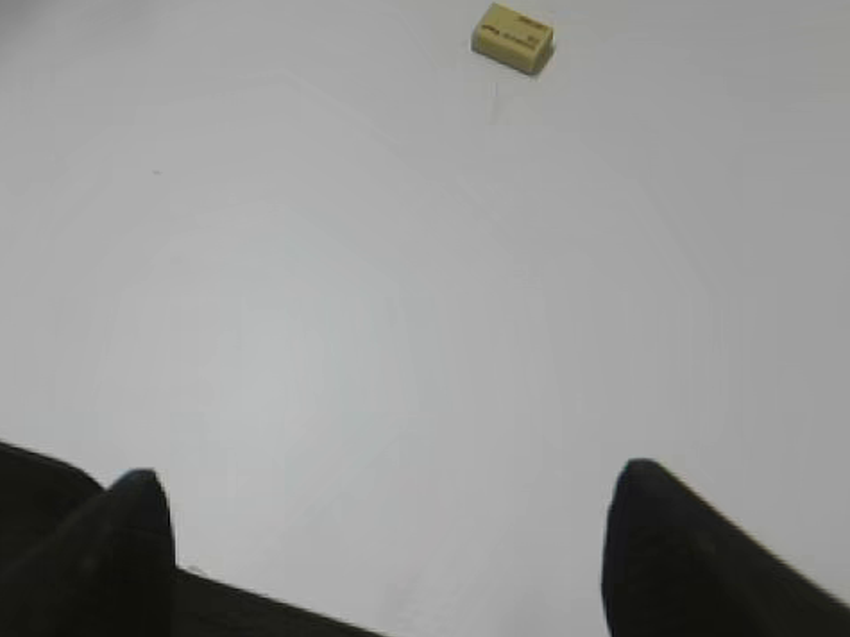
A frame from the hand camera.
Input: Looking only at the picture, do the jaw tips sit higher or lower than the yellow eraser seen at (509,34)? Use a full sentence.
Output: The jaw tips are lower in the picture.
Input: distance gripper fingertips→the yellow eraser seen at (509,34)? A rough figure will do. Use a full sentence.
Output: From the end effector fingertips to the yellow eraser seen at (509,34) it is 0.33 metres.
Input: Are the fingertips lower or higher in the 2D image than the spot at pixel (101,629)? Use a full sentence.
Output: The fingertips are higher in the 2D image.
